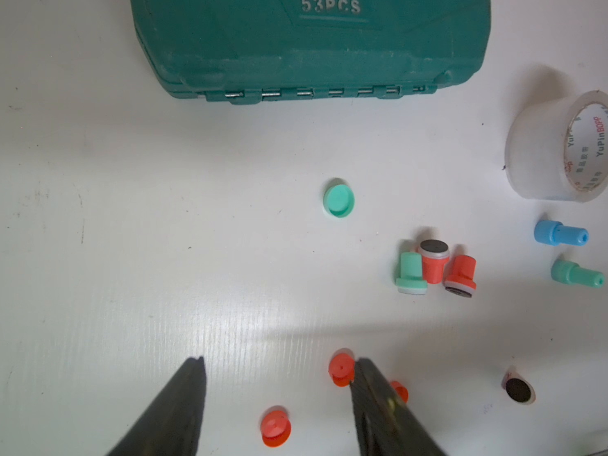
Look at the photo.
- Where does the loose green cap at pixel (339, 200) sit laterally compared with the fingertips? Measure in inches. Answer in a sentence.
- The lateral move that lines the hand up with the loose green cap at pixel (339, 200) is 2.0 in to the right.
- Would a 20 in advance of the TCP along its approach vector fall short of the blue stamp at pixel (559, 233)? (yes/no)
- No
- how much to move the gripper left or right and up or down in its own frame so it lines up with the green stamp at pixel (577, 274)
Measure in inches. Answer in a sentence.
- The sideways and vertical offset from the gripper's axis to the green stamp at pixel (577, 274) is 13.5 in to the right and 4.3 in down.
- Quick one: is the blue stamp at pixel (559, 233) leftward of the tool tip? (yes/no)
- No
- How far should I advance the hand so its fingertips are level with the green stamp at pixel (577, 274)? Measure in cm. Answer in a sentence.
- Measured along the approach axis, the fingertips are short of the green stamp at pixel (577, 274) by 19.1 cm.
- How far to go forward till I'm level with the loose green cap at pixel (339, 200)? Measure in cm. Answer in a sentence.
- The forward distance from the fingertips along the gripper's axis to the loose green cap at pixel (339, 200) is 15.4 cm.
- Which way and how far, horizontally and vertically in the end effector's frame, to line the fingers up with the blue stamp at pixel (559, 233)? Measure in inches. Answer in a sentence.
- Aligning the claw with the blue stamp at pixel (559, 233) in the gripper's own frame takes 12.1 in to the right and 2.4 in down.
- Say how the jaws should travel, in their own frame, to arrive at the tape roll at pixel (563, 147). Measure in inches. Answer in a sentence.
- The hand-frame displacement from the fingertips to the tape roll at pixel (563, 147) is 10.3 in to the right, 1.1 in up and 7.4 in forward.
